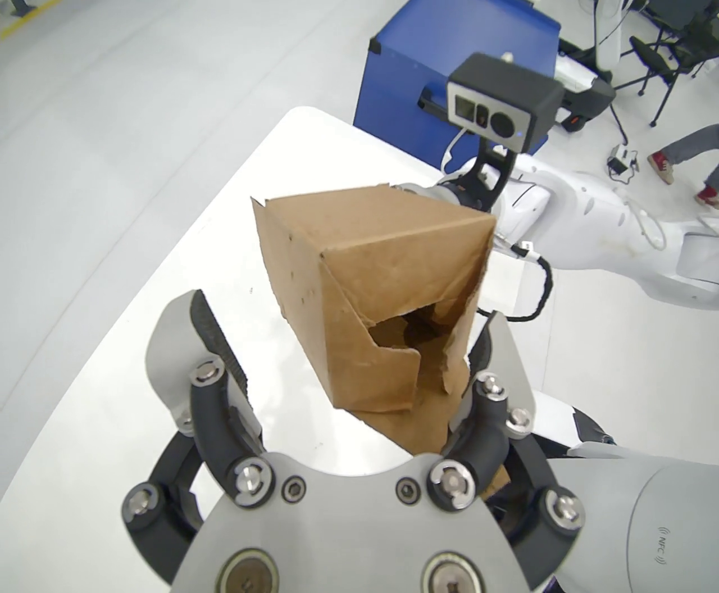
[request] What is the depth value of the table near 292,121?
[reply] Approx. 22.2 in
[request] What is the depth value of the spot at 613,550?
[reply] Approx. 10.9 in
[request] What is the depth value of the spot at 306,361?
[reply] Approx. 16.6 in
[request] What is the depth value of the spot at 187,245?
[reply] Approx. 17.5 in
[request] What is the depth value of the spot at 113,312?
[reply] Approx. 40.7 in
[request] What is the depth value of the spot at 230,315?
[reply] Approx. 16.7 in
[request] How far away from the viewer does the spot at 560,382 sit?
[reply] Approx. 50.3 in
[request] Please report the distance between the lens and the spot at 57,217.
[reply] Approx. 43.3 in
